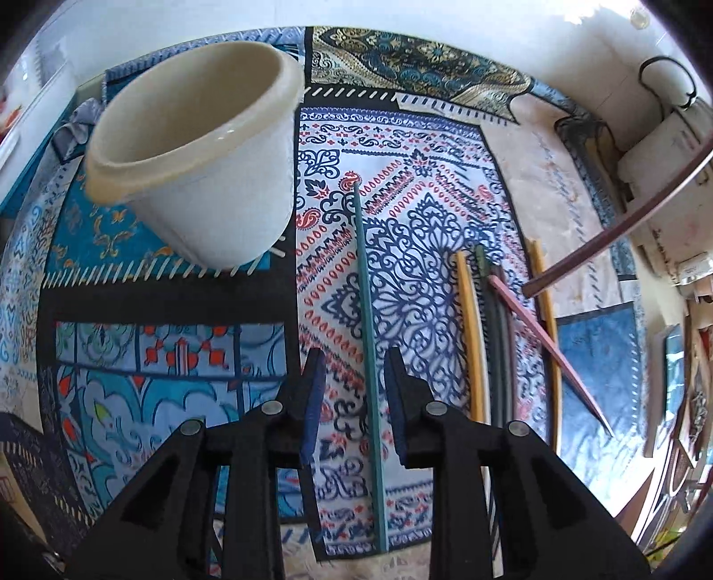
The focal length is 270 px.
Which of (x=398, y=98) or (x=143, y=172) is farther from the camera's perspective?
(x=398, y=98)

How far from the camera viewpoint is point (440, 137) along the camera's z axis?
0.662 feet

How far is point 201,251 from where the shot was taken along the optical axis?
118mm

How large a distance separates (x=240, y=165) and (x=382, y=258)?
0.102 m

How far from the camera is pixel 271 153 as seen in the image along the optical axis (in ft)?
0.289

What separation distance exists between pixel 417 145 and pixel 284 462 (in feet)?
0.726

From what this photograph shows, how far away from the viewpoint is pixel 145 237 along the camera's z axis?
14.0 cm

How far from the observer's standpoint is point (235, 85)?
0.300ft

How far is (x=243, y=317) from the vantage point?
0.140 meters

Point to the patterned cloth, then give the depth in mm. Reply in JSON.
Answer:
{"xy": [423, 214], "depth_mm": 177}

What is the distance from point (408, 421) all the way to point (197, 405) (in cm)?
11.6

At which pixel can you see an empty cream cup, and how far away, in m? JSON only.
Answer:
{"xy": [200, 147], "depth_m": 0.060}

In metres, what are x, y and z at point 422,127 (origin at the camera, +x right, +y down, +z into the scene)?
(0.056, -0.138, 0.204)

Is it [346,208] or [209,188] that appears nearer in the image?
[209,188]

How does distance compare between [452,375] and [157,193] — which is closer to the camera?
[157,193]

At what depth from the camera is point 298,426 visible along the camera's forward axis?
7.4 cm

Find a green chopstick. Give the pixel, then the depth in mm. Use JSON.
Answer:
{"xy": [366, 339], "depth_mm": 147}

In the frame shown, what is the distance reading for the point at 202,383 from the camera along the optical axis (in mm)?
126

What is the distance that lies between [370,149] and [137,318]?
0.198 metres

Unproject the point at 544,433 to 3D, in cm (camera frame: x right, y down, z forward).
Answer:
(14.1, 11.0, 14.8)
